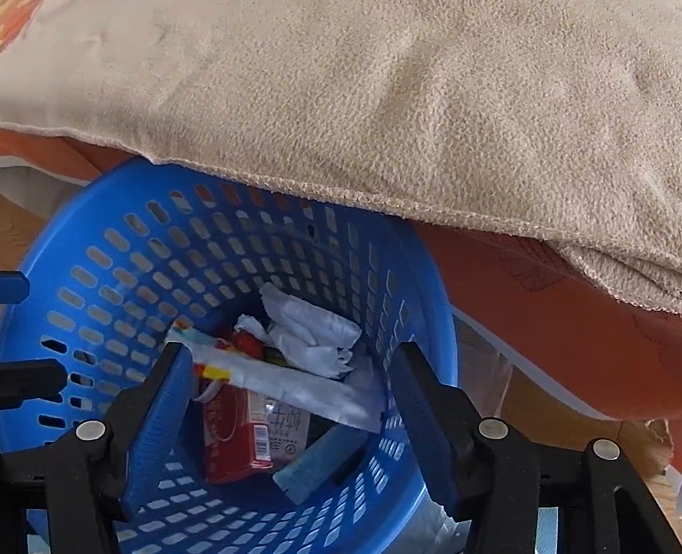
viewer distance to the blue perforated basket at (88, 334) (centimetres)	25
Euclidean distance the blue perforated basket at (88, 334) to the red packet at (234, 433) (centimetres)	15
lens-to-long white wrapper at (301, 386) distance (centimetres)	33
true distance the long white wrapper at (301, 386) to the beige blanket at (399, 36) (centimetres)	27
